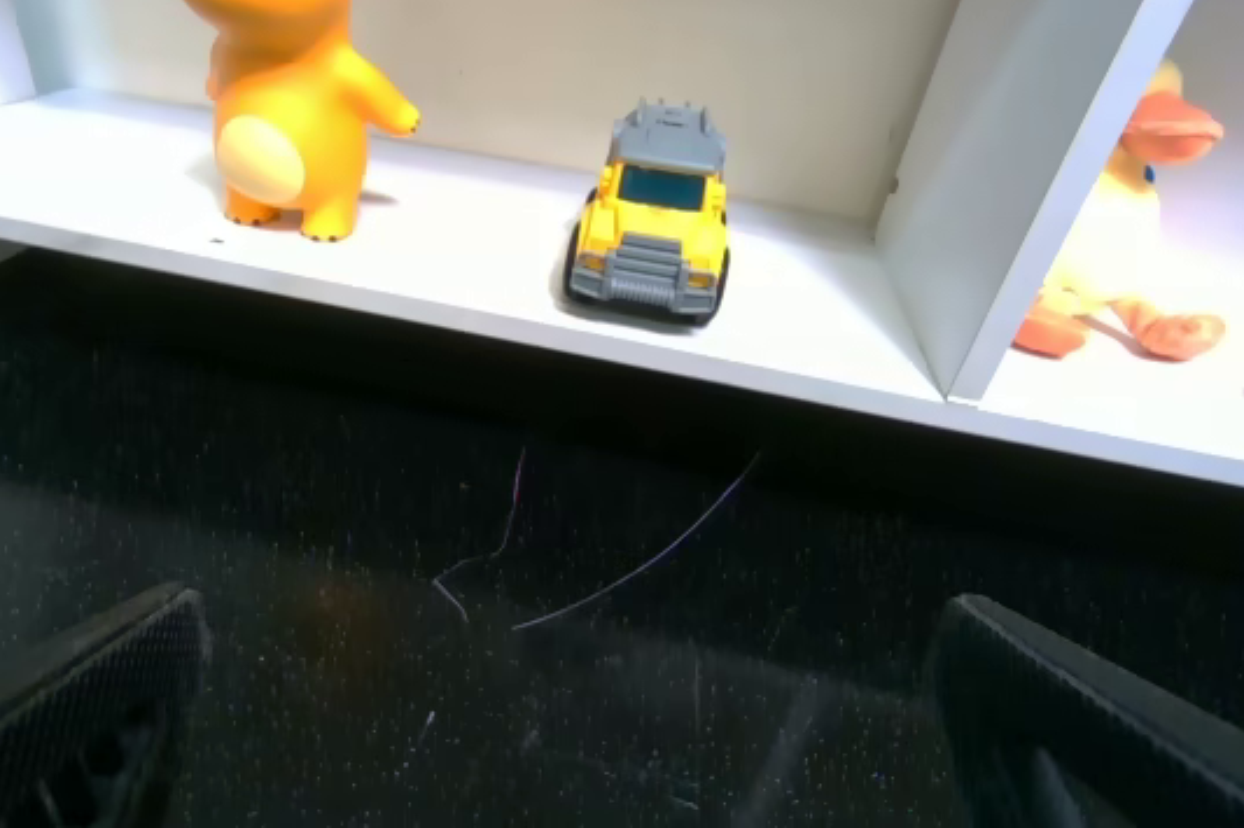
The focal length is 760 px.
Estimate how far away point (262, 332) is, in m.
0.45
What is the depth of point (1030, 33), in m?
0.28
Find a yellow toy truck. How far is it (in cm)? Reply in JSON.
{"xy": [650, 255], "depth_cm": 28.2}
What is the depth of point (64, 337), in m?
0.42
